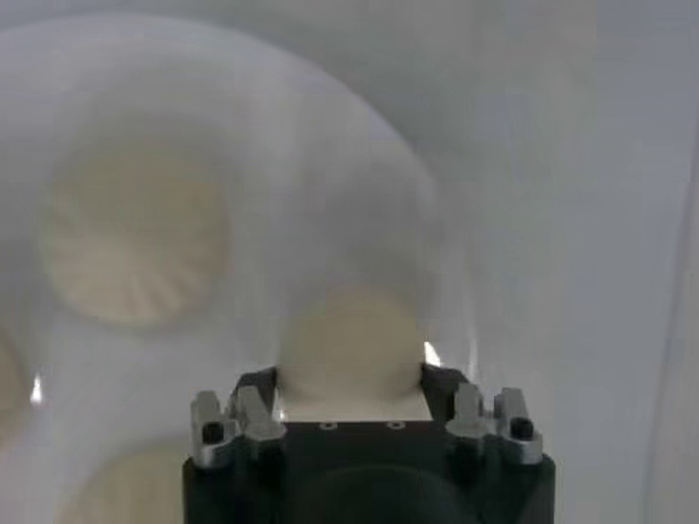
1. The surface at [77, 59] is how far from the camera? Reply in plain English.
Estimated at 0.192 m.
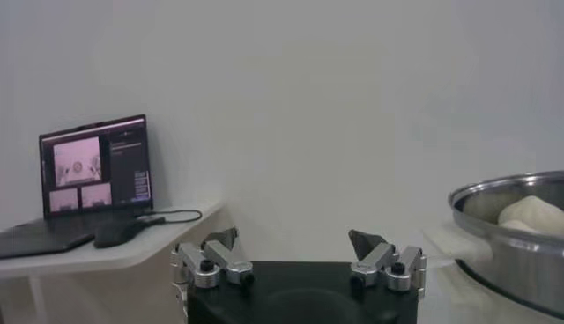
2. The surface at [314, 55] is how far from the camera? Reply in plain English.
Estimated at 0.711 m.
